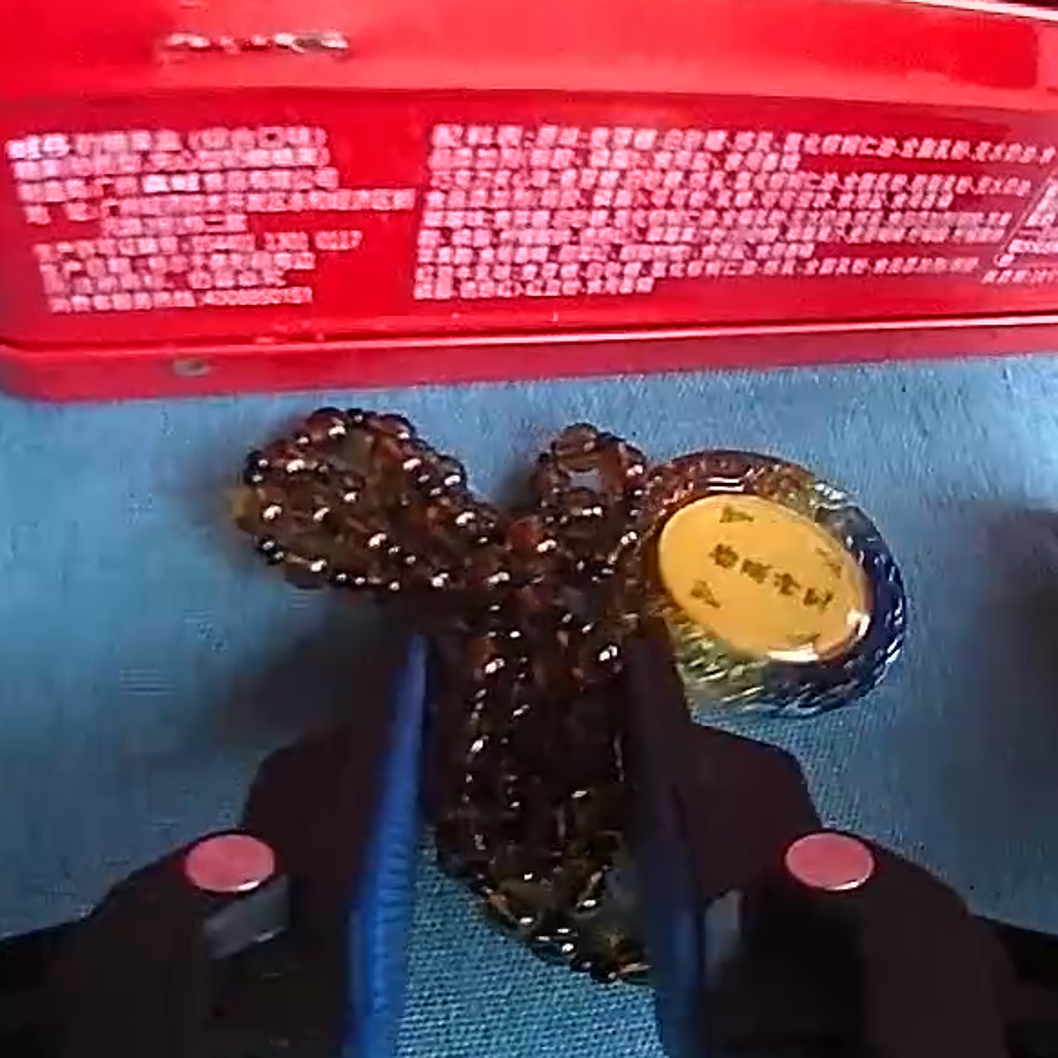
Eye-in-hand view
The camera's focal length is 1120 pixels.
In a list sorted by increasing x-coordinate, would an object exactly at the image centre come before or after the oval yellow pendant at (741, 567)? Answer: Before
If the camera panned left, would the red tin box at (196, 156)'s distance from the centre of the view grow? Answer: No
